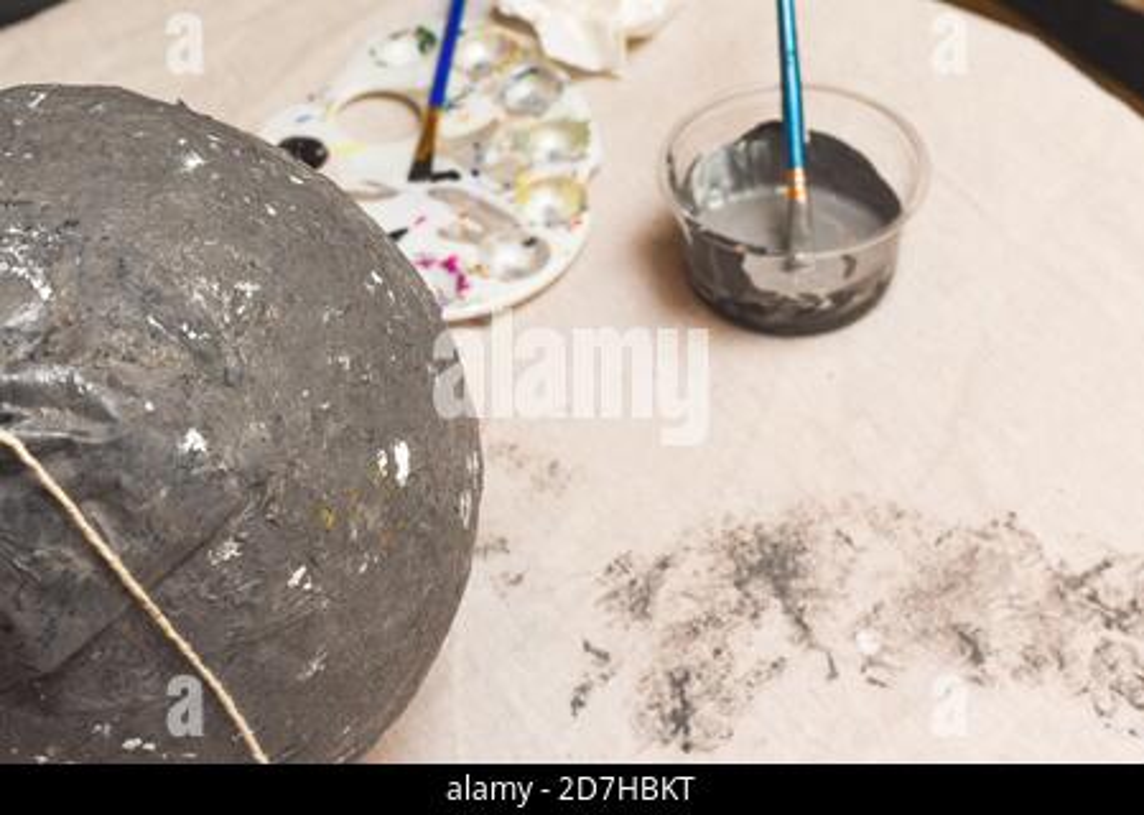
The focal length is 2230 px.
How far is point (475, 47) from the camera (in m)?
1.09
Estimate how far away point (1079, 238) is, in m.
0.98
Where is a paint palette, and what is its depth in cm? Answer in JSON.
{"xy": [477, 164], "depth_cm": 103.4}
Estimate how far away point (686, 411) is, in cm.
94.2
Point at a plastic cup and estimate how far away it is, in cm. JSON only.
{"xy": [755, 207], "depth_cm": 100.2}
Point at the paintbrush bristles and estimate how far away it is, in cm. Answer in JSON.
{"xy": [426, 146], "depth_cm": 103.4}
